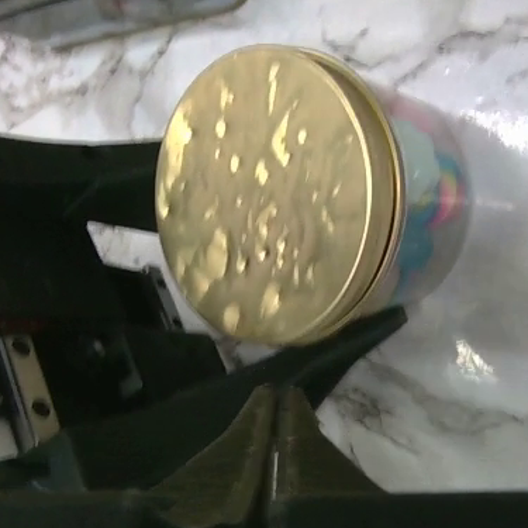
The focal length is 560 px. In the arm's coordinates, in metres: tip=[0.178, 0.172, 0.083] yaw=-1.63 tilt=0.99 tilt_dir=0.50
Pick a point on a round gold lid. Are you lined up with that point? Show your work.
Round gold lid: at (275, 190)
Spot straight below the gripper: (406, 365)
Error right in the image ~ -0.003 m
Error up in the image ~ 0.056 m
Image right, in the arm's axes = (cos(yaw), sin(yaw)) = (cos(-1.63), sin(-1.63)) = (-0.059, -0.998)
Image up, in the arm's axes = (-sin(yaw), cos(yaw)) = (0.998, -0.059)
Move = error right * image right + error up * image up = -0.003 * (-0.059, -0.998) + 0.056 * (0.998, -0.059) = (0.056, 0.000) m
Target = tip + move = (0.178, 0.172) + (0.056, 0.000) = (0.234, 0.172) m
Length of the move = sqrt(0.056**2 + 0.000**2) = 0.056 m
Lined up (within 0.02 m)? 0.056 >= 0.02, so no
